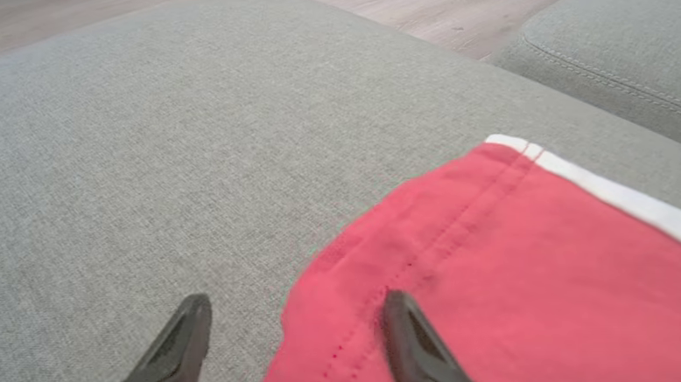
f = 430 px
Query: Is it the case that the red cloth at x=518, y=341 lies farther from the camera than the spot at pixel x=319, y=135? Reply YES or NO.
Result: NO
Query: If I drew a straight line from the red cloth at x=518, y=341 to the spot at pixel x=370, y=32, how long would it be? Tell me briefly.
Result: Just about 32.6 cm.
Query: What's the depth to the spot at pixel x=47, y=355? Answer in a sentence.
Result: That's 13.6 cm.
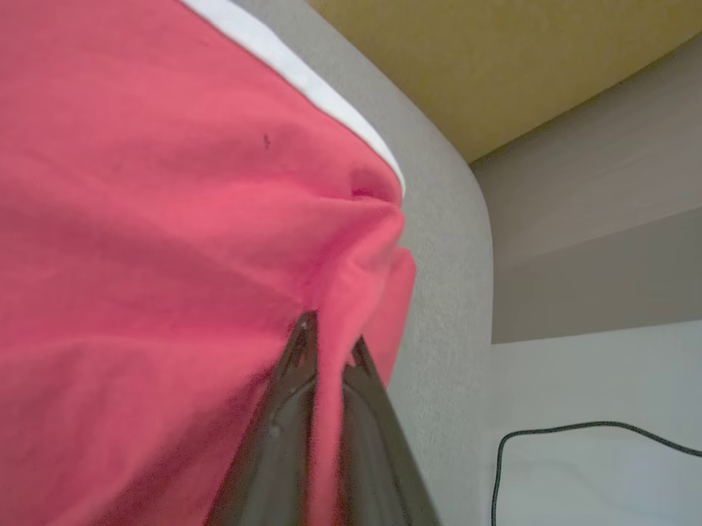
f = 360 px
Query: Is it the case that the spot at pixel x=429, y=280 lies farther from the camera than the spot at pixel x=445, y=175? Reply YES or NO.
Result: NO
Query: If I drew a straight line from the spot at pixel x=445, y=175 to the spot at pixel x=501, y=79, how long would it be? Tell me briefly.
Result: Just about 12.3 cm.
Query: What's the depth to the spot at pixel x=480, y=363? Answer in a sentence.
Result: That's 32.7 cm.
